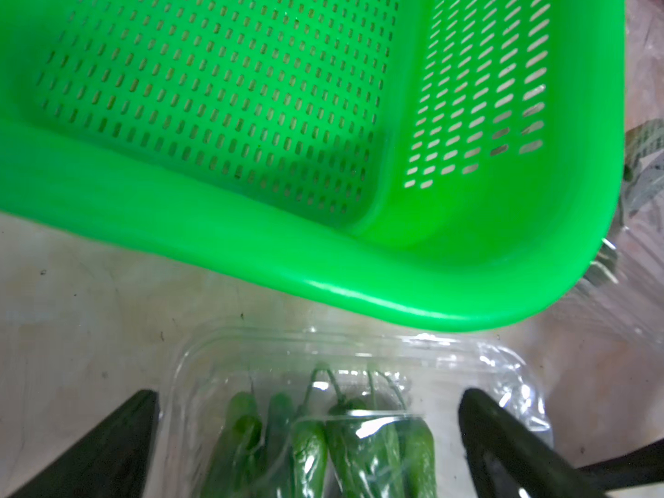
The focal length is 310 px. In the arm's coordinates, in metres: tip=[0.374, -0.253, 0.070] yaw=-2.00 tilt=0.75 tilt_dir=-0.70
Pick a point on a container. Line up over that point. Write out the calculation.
Container: at (263, 363)
Going straight down, the gripper lands at: (275, 372)
Error right in the picture ≈ -0.006 m
Error up in the picture ≈ 0.004 m
Picture right, in the arm's axes = (cos(yaw), sin(yaw)) = (cos(-2.00), sin(-2.00)) = (-0.416, -0.909)
Picture up, in the arm's axes = (-sin(yaw), cos(yaw)) = (0.909, -0.416)
Move = error right × picture right + error up × picture up = -0.006 × (-0.416, -0.909) + 0.004 × (0.909, -0.416) = (0.006, 0.004) m
New position = tip + move = (0.374, -0.253) + (0.006, 0.004) = (0.380, -0.249) m
Length of the move = √(0.006² + 0.004²) = 0.007 m
Lined up before moving (within 0.02 m)? 0.007 < 0.02, so yes
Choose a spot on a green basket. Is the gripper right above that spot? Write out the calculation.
Green basket: at (343, 130)
Going straight down, the gripper lands at: (275, 372)
Error right in the picture ≈ 0.035 m
Error up in the picture ≈ 0.121 m
Picture right, in the arm's axes = (cos(yaw), sin(yaw)) = (cos(-2.00), sin(-2.00)) = (-0.416, -0.909)
Picture up, in the arm's axes = (-sin(yaw), cos(yaw)) = (0.909, -0.416)
Move = error right × picture right + error up × picture up = 0.035 × (-0.416, -0.909) + 0.121 × (0.909, -0.416) = (0.095, -0.082) m
New position = tip + move = (0.374, -0.253) + (0.095, -0.082) = (0.469, -0.335) m
Length of the move = √(0.095² + (-0.082)²) = 0.125 m
Lined up (within 0.02 m)? 0.125 ≥ 0.02, so no
